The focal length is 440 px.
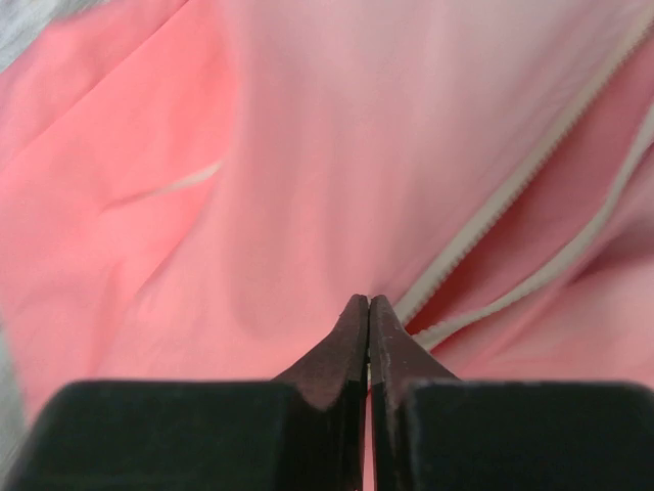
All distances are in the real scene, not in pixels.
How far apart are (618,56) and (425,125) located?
78mm

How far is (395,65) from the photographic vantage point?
0.20 metres

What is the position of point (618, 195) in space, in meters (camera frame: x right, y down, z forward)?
(0.112, -0.019, 0.159)

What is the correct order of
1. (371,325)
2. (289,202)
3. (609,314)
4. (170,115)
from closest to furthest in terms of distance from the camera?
(371,325), (609,314), (289,202), (170,115)

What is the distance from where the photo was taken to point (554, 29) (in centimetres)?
16.6

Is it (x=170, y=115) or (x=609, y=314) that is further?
(x=170, y=115)

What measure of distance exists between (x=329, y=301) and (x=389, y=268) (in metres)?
0.03

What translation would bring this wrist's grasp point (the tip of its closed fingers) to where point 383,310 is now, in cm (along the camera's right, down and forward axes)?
(0.2, -0.1, -2.2)

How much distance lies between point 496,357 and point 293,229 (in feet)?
0.36

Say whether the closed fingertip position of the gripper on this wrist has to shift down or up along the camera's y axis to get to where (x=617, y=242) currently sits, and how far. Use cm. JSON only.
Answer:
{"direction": "up", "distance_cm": 2.1}

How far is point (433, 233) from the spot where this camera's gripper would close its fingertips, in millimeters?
55

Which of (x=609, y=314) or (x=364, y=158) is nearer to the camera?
(x=609, y=314)

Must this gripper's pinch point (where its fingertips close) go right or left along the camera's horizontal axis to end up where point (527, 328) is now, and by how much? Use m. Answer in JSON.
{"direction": "right", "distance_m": 0.068}

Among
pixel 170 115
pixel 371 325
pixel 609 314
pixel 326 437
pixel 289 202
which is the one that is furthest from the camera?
pixel 170 115

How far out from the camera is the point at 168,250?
0.794 ft

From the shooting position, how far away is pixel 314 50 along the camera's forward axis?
216 mm

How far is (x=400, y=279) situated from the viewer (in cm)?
18.9

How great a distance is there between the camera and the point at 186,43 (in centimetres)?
25.8

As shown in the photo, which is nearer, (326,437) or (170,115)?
(326,437)

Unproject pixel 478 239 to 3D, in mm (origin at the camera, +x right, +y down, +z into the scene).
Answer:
(63, -2, 179)

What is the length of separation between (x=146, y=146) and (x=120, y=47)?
0.212 feet

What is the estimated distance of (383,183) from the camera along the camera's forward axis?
19.9 cm

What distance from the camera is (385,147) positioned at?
0.658 feet

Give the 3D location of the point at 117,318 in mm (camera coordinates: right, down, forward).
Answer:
(-112, 39, 248)

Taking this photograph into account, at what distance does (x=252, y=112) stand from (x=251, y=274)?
8.2cm

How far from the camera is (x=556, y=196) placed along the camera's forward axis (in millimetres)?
168

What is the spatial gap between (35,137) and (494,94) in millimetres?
261
